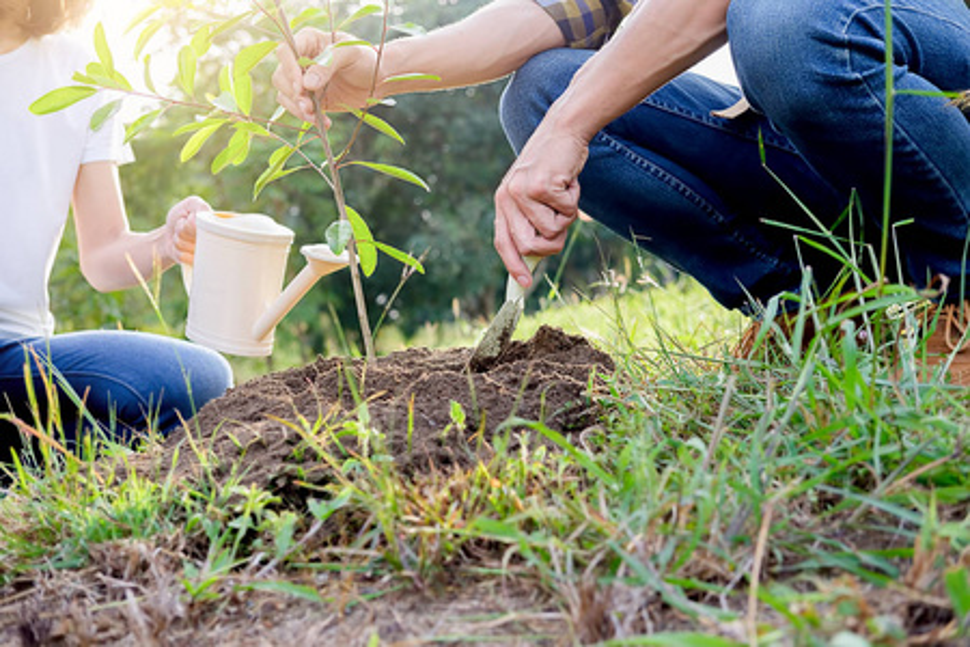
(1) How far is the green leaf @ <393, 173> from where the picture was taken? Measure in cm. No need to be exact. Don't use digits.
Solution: one hundred seventy-two centimetres
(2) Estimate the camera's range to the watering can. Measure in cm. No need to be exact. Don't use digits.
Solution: one hundred ninety-five centimetres
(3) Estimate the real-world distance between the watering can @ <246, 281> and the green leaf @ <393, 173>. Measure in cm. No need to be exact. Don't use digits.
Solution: thirty-six centimetres
